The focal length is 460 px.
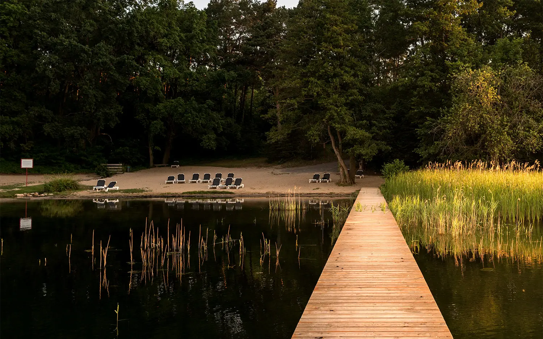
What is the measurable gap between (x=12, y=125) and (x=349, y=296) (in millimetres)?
30209

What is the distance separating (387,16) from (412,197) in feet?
52.9

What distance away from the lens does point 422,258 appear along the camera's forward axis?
870cm

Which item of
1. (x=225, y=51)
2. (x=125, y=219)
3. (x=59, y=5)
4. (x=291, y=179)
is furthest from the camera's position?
(x=225, y=51)

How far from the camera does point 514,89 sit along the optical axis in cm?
1939

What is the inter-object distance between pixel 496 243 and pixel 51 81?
2832 cm

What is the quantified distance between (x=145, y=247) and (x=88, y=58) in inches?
950

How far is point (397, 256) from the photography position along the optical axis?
276 inches

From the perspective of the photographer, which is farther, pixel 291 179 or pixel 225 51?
pixel 225 51

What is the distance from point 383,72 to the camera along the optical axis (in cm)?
3616

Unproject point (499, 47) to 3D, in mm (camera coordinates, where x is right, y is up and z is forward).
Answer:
(10962, 5869, 22125)

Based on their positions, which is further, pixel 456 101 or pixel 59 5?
pixel 59 5

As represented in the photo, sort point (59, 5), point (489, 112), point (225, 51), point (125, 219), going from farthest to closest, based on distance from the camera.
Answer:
point (225, 51) > point (59, 5) > point (489, 112) > point (125, 219)

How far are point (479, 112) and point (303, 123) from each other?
8160 millimetres

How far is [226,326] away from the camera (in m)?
5.66

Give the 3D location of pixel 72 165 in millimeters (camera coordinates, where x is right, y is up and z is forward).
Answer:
(-13729, 263, 31750)

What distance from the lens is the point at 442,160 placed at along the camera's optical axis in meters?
21.5

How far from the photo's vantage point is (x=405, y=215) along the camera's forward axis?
11383 mm

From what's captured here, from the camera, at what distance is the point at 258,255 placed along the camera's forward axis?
9.39 metres

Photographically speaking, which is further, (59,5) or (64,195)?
(59,5)

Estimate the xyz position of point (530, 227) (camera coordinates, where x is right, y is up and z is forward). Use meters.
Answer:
(6.28, -1.42, 11.13)

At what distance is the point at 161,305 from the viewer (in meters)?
6.46

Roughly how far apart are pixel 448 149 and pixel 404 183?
21.0ft
